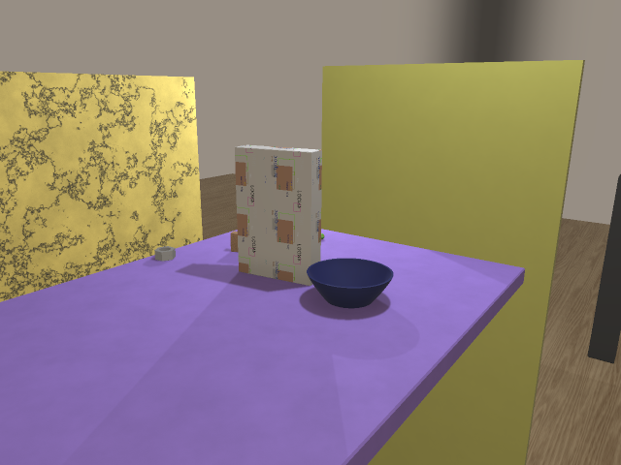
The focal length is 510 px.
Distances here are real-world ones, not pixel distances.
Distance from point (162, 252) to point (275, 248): 227 mm
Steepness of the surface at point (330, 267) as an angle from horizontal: 59°
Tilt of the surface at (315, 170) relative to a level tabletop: 90°
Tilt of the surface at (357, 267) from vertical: 31°
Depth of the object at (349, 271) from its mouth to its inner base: 37 mm
